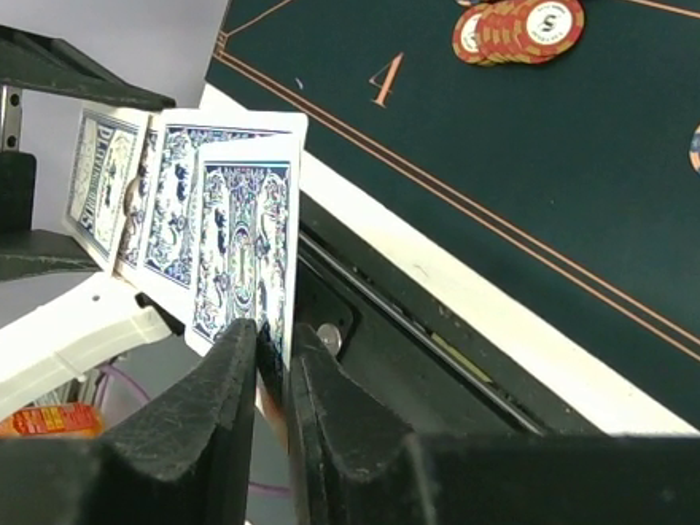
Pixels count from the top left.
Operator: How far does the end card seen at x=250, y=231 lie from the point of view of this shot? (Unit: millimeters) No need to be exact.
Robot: 149 mm
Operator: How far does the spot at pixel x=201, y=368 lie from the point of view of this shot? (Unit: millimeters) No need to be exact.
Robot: 106 mm
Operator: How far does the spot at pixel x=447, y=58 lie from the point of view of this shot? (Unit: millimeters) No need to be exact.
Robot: 469 mm
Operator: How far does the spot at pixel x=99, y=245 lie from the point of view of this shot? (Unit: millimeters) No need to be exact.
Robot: 255 mm
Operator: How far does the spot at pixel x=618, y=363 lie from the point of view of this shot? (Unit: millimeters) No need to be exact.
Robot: 380 mm
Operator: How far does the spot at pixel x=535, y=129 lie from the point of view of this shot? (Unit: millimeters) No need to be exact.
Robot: 420 mm
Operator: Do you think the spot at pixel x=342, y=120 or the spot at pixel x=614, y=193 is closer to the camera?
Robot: the spot at pixel x=614, y=193
